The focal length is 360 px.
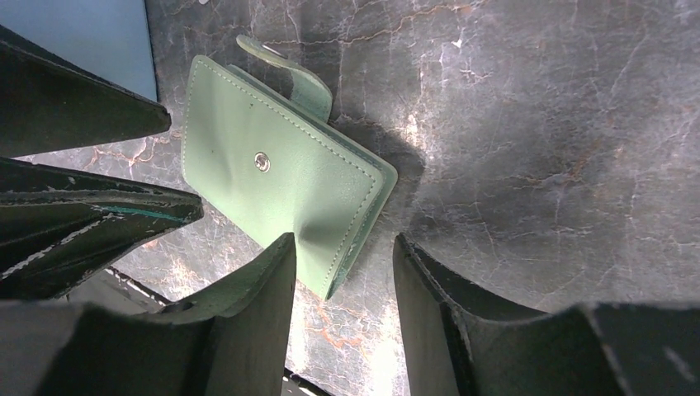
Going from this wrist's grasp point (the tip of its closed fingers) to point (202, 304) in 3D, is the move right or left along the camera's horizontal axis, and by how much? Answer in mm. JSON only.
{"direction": "left", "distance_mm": 30}

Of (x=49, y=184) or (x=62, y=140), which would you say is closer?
(x=49, y=184)

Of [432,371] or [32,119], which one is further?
[32,119]

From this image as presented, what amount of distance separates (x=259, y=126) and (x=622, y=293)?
0.146 metres

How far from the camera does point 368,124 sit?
5.85 inches

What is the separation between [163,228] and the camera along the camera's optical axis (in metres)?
0.145

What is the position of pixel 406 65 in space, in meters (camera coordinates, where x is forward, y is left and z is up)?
(0.134, -0.022, 0.050)

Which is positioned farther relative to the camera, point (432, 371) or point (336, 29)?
point (336, 29)

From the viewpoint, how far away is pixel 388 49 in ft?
0.445

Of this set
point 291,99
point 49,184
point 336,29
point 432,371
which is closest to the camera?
point 432,371

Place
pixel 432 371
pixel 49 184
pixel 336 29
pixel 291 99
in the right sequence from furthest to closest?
pixel 291 99
pixel 336 29
pixel 49 184
pixel 432 371

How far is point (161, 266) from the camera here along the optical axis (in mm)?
274

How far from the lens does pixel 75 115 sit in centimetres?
15.6

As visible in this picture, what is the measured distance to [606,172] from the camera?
11.1 cm

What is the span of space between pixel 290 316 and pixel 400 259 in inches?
1.77

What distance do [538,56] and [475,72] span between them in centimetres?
2.0

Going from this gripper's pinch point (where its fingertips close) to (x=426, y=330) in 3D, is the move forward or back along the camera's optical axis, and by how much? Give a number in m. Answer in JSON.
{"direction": "back", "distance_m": 0.062}

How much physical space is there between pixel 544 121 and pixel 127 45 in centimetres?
21.0

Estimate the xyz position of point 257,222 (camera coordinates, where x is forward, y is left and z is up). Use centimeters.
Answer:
(16.9, 4.3, -1.1)

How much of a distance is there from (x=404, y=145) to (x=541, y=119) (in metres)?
0.049

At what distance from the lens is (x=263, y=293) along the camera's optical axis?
9.0 cm

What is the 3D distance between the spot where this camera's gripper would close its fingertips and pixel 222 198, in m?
0.069

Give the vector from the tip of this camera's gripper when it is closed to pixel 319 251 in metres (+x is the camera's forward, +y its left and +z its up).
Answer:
(0.002, 0.011, -0.005)

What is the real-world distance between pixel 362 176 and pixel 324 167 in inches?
0.66

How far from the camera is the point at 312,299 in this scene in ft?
0.645

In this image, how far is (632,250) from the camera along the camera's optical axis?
113mm

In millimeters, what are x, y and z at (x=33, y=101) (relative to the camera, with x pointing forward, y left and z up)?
(143, 127, 39)
